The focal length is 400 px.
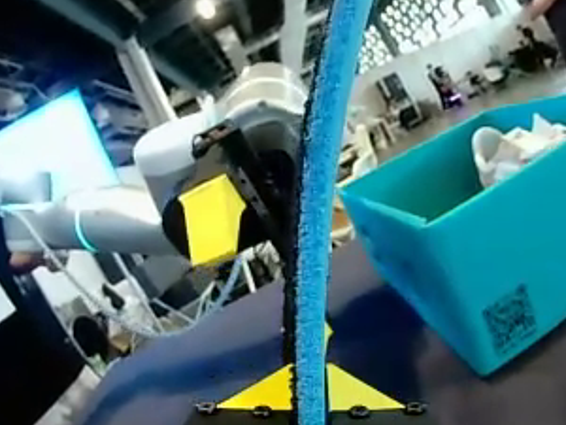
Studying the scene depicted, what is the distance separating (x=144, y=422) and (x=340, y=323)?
0.33 meters

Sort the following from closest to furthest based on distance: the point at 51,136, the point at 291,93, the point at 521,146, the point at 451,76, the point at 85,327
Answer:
the point at 291,93, the point at 521,146, the point at 51,136, the point at 85,327, the point at 451,76

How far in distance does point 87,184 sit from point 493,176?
1.80 meters

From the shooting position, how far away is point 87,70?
5.92m

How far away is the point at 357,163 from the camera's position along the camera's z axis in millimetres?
2606

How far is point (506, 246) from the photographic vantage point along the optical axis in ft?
0.82

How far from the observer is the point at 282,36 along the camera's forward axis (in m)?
7.65

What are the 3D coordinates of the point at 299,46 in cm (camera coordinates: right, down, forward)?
(29.1, -344.8, 775.3)

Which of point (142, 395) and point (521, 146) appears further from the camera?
point (142, 395)

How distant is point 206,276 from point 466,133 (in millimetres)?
2569

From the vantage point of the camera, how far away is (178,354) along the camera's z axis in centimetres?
72.4

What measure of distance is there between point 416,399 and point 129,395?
554 millimetres

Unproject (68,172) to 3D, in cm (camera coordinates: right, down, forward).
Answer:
(-105.1, -19.6, 174.1)

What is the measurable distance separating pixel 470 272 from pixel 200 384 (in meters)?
0.44

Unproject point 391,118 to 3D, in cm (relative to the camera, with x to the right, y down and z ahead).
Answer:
(198.9, -175.9, 702.9)

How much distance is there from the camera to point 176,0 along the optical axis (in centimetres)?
599.0

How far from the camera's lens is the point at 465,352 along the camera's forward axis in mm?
290

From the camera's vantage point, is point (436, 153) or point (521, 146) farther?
point (436, 153)

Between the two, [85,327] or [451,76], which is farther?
[451,76]

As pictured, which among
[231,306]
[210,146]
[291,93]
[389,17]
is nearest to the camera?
[210,146]

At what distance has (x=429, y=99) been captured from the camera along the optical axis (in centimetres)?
690.0

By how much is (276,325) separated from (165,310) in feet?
7.96

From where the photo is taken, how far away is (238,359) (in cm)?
56.2
